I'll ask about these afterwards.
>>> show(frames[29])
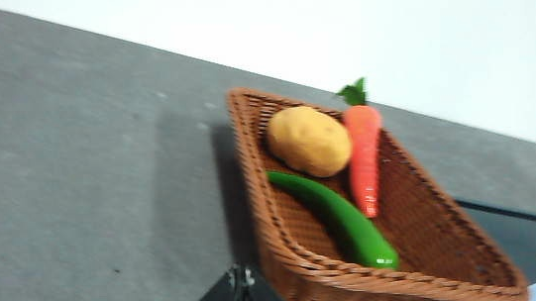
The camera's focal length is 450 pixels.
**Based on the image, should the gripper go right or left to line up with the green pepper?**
Right.

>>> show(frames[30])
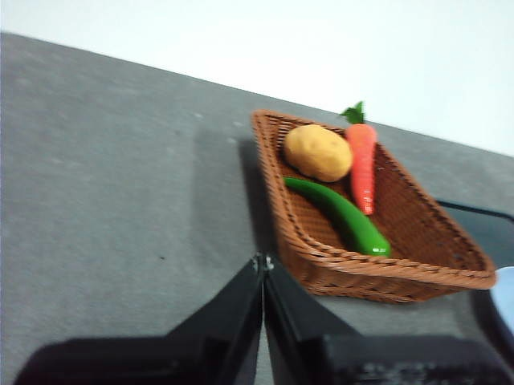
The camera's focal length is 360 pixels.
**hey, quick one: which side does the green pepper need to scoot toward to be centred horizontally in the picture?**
Left.

